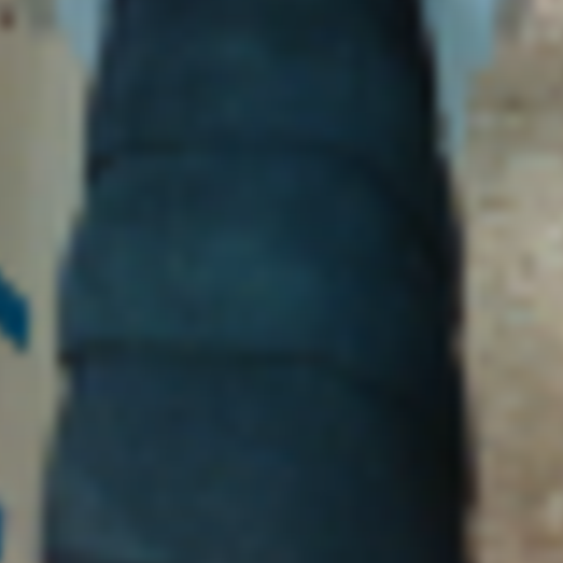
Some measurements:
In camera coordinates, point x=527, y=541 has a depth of 9.8in.
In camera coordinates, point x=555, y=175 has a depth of 10.8in.
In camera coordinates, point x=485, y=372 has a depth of 10.4in.
